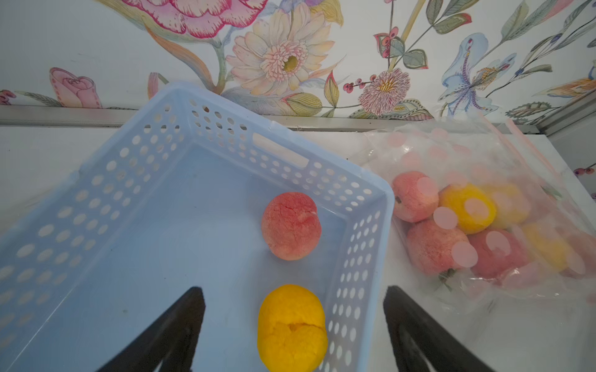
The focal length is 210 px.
- Which direction along each gripper axis, and how far, to get the fingertips on the blue basket at [129, 168] (cm)?
- 15.6 cm to the left; 1.0 cm up; 11.8 cm forward.
